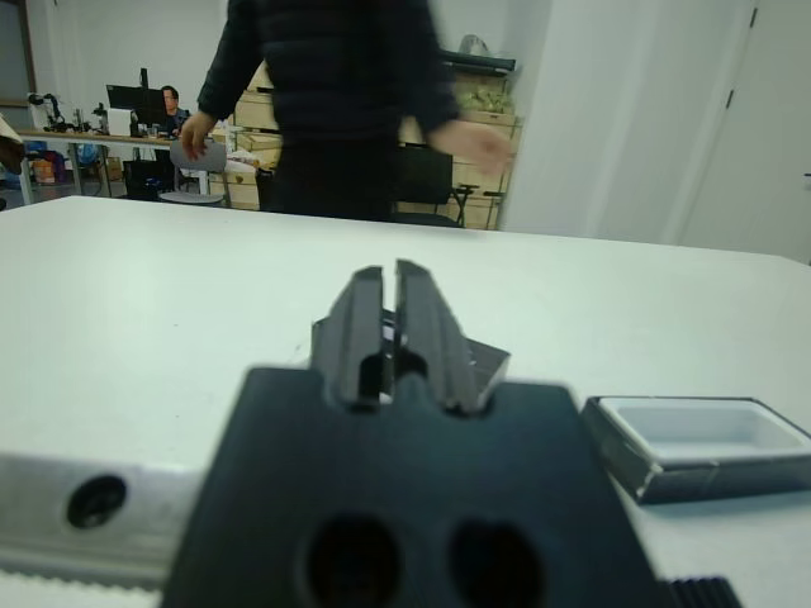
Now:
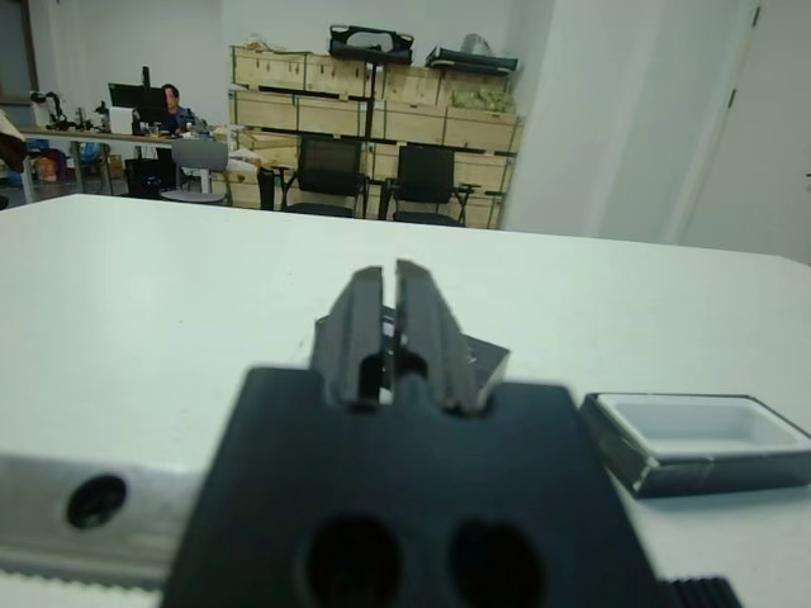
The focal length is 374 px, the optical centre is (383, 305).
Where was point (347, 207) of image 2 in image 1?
[346, 208]
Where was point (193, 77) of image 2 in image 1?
[190, 78]
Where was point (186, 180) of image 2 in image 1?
[185, 181]
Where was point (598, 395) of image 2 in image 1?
[600, 399]
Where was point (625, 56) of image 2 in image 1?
[623, 56]
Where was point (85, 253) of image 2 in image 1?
[80, 256]
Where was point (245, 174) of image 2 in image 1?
[243, 175]
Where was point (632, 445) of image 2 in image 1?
[635, 450]
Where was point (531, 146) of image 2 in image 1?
[530, 146]
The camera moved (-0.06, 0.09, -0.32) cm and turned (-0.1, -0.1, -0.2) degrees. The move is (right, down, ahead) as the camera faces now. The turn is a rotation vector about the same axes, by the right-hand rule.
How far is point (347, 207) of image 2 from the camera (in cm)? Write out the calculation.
Same point in image 1: (346, 208)
Lens distortion: small
Corrected for the turn = (346, 208) rotated by (0.1, 0.1, 0.2) degrees = (347, 207)
Shift in x = 347 - 347 = 0 px, too small to triangulate
Depth by eye ≈ 251.5 cm
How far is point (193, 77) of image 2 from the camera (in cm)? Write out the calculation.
Same point in image 1: (190, 78)
Lens distortion: small
Corrected for the turn = (190, 78) rotated by (0.1, 0.1, 0.2) degrees = (191, 77)
Shift in x = 191 - 193 = -2 px, too small to triangulate
Depth by eye ≈ 313.1 cm
